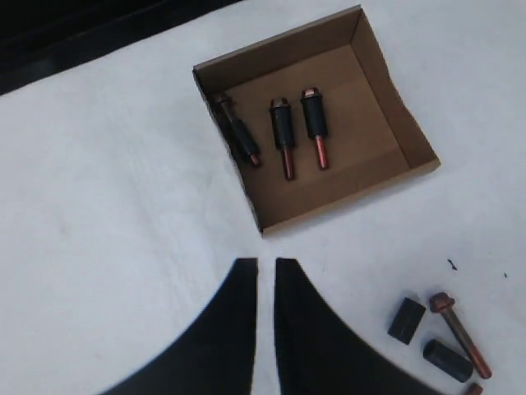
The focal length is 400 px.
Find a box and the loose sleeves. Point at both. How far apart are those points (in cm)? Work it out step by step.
Box: at (345, 202), depth ≈ 31.7 cm
Loose sleeves: at (406, 320), depth ≈ 31.3 cm
Offset in the image plane ≈ 10.1 cm
Depth offset = 31.7 - 31.3 = 0.4 cm
Total distance = sqrt(offset in the image plane^2 + depth offset^2) = sqrt(10.1^2 + 0.4^2) = 10.1 cm
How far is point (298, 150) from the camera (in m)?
0.362
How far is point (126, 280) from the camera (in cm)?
34.0
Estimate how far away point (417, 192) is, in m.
0.360
